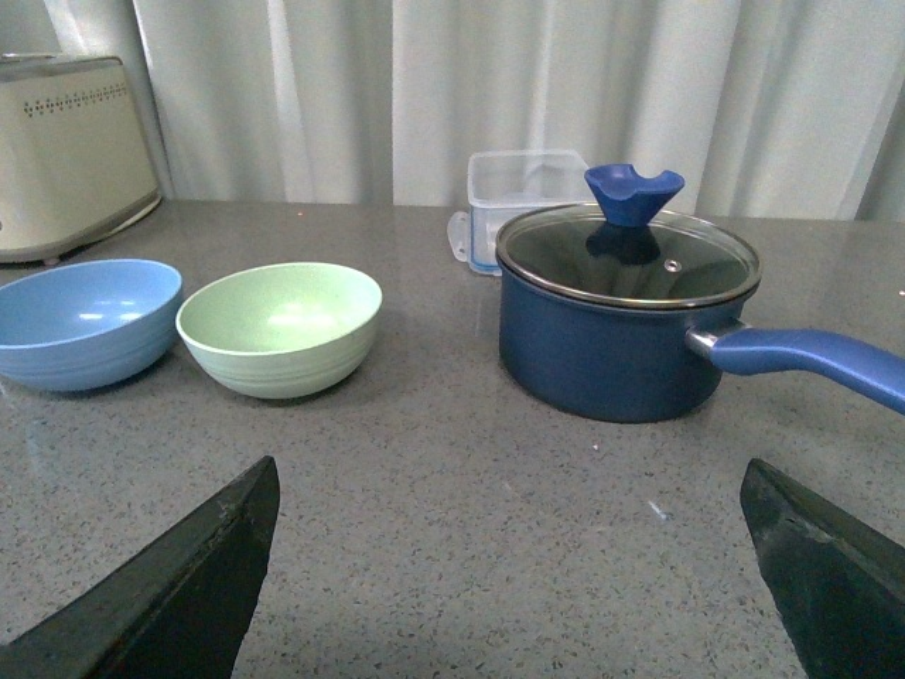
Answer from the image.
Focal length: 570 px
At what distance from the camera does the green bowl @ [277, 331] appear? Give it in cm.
Approximately 43.4 centimetres.
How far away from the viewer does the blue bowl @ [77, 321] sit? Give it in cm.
Approximately 44.1 centimetres.
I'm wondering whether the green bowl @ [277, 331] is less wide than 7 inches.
Yep.
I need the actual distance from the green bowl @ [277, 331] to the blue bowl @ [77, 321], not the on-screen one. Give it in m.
Approximately 0.162 metres.
